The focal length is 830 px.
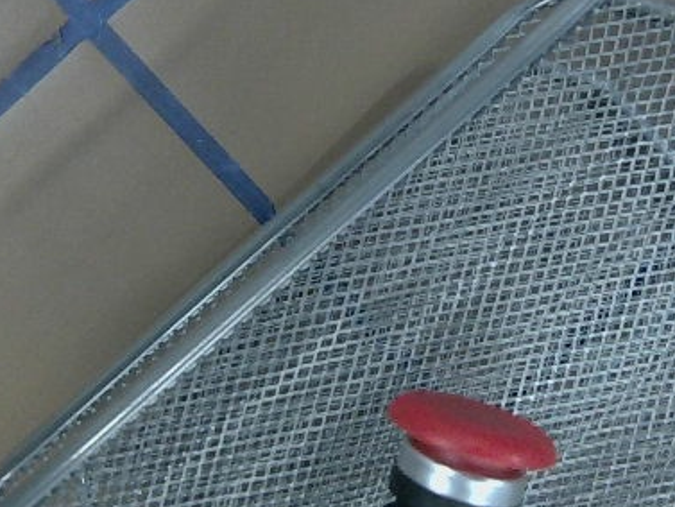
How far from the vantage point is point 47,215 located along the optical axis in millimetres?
349

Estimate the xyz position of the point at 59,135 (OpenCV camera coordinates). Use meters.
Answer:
(-0.111, -0.047, 0.346)

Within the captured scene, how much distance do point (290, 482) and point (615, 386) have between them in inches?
5.24

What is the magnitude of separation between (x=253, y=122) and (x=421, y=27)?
0.261 feet

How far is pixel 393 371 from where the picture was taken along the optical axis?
331mm

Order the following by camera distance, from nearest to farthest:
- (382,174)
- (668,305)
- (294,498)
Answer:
(382,174)
(668,305)
(294,498)

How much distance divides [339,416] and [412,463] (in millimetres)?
101

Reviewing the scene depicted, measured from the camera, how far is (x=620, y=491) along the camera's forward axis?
307 mm

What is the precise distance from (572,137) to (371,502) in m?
0.166

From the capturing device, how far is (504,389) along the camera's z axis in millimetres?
314

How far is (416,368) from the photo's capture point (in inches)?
12.94

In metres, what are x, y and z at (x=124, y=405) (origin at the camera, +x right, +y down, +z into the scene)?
(-0.051, 0.036, 0.205)

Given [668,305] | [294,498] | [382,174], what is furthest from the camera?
[294,498]

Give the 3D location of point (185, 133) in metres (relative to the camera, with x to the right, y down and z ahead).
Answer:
(-0.061, -0.049, 0.346)

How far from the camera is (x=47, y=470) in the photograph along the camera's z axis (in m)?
0.205

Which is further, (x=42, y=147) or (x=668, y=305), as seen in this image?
(x=42, y=147)

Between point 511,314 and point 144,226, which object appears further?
point 144,226

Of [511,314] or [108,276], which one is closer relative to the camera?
[511,314]

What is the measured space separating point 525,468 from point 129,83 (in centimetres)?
21.8

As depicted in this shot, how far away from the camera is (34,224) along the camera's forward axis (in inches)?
13.76

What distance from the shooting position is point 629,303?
0.312 metres

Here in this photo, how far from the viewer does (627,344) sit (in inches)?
12.22

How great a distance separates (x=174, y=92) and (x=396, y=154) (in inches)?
6.51
